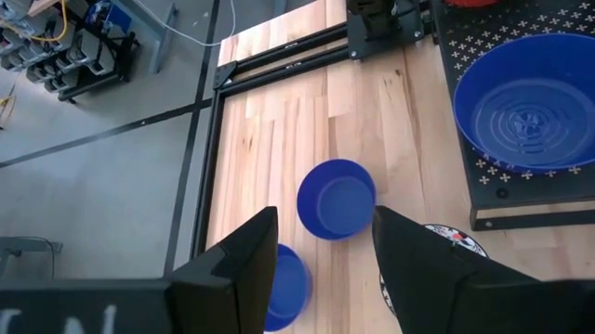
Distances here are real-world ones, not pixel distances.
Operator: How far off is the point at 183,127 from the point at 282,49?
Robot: It's about 5.7 ft.
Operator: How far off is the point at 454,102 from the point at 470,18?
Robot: It's about 0.5 ft.
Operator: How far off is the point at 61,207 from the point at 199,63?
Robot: It's about 5.5 ft.
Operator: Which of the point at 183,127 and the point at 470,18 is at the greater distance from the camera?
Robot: That would be the point at 183,127.
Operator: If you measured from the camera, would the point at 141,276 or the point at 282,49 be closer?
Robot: The point at 282,49 sits closer.
